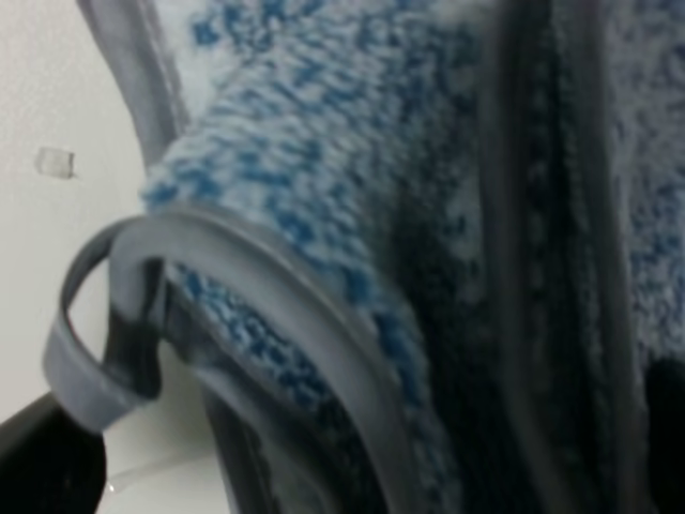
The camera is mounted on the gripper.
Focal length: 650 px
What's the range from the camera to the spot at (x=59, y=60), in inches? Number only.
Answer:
5.0
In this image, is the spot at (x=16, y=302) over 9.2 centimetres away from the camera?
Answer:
Yes
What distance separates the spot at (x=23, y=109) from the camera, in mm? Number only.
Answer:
128
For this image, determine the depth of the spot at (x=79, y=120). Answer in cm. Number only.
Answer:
13.1
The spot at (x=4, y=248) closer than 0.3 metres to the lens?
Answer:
Yes
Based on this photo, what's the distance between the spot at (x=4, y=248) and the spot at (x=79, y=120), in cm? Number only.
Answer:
3.1
